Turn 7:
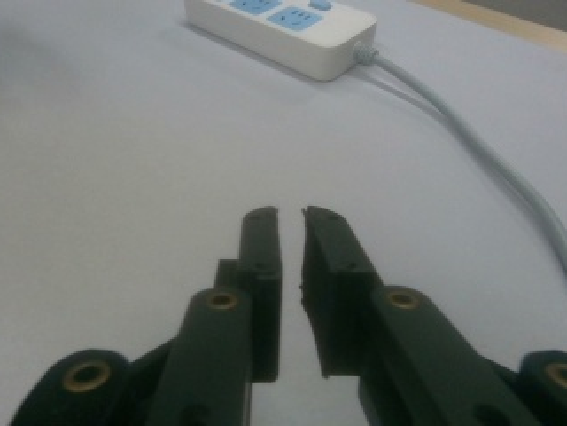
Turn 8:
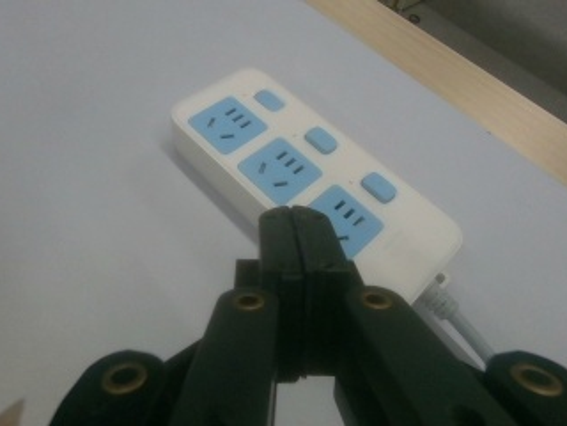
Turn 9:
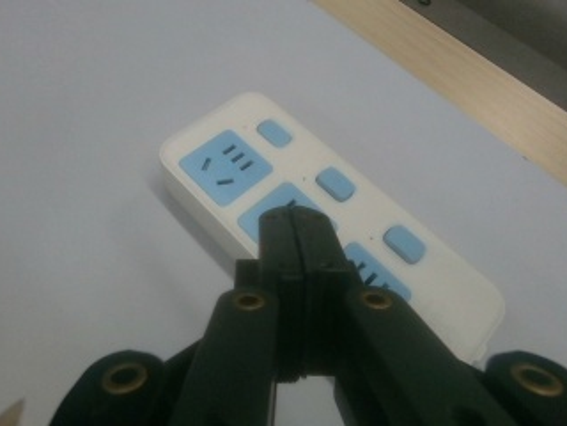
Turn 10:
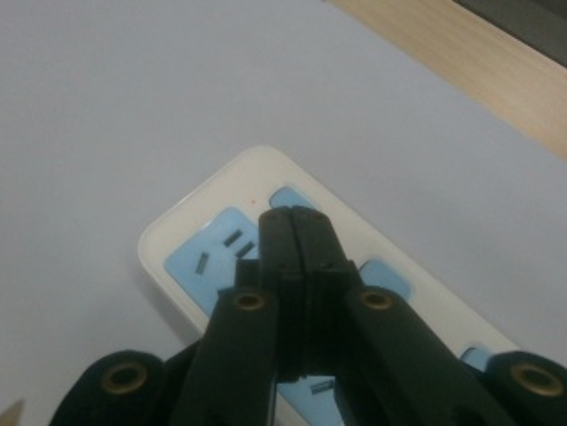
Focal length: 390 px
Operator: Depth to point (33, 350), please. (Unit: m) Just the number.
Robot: 0.143
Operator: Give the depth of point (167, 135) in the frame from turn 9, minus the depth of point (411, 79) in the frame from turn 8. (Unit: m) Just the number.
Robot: -0.086
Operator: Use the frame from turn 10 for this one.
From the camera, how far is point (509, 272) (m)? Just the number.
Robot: 0.178
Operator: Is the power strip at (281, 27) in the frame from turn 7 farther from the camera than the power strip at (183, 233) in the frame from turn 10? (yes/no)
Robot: Yes
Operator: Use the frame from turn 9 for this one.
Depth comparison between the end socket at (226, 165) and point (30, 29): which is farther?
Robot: point (30, 29)
